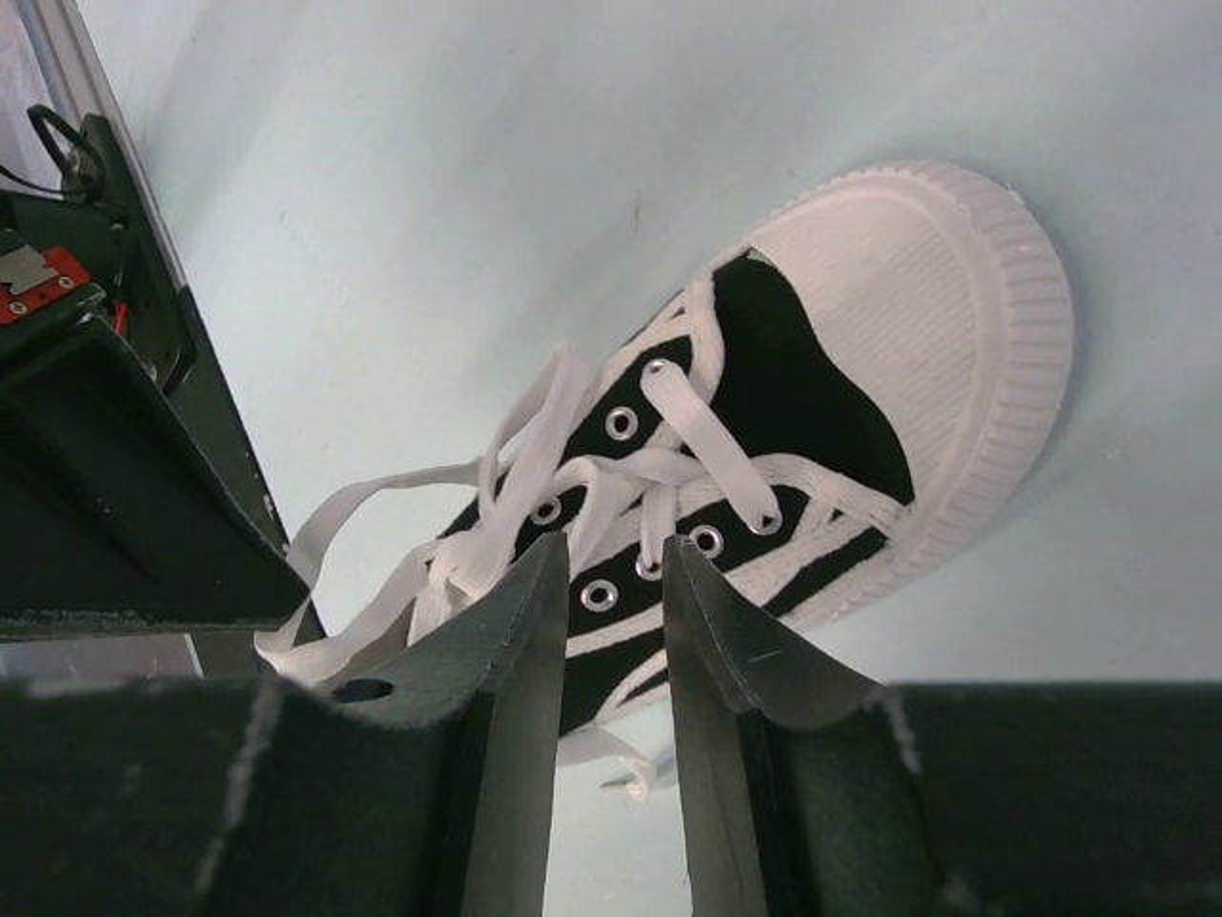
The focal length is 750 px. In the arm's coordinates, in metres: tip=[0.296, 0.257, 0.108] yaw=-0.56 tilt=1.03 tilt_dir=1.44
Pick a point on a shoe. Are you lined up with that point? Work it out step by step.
Shoe: pixel (829, 409)
Going straight down, the gripper lands at: (715, 530)
Error right in the picture ≈ 0.026 m
Error up in the picture ≈ 0.030 m
Picture right, in the arm's axes = (cos(yaw), sin(yaw)) = (cos(-0.56), sin(-0.56)) = (0.847, -0.531)
Picture up, in the arm's axes = (-sin(yaw), cos(yaw)) = (0.531, 0.847)
Move = error right × picture right + error up × picture up = 0.026 × (0.847, -0.531) + 0.030 × (0.531, 0.847) = (0.038, 0.012) m
Goal = tip + move = (0.296, 0.257) + (0.038, 0.012) = (0.334, 0.269) m
Length of the move = √(0.038² + 0.012²) = 0.040 m
Lined up (within 0.02 m)? 0.040 ≥ 0.02, so no
